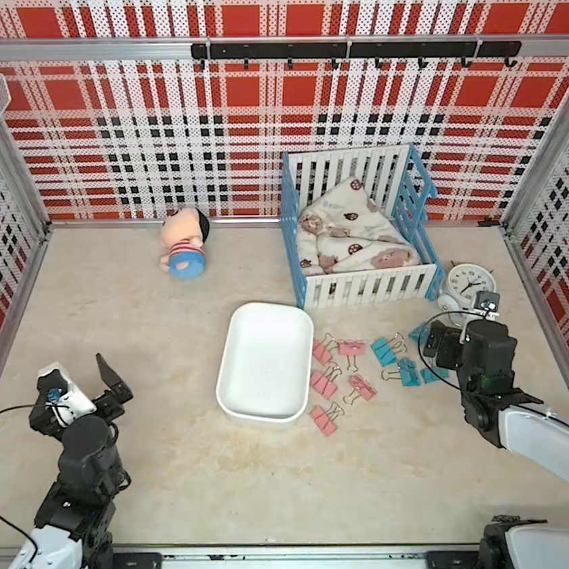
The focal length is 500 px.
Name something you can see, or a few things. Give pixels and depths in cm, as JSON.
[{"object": "patterned baby blanket", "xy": [342, 231], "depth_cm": 119.2}]
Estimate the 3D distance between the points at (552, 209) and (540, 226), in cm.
5.8
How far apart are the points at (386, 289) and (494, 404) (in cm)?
41.9
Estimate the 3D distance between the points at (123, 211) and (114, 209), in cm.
2.3
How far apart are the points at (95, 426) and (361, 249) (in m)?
0.67
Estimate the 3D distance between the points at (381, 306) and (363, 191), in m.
0.28
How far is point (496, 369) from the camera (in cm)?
69.1
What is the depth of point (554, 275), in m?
1.12
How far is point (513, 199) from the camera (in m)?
1.22
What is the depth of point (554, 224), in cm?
111.6
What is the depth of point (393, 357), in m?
0.97
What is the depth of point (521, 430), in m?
0.60
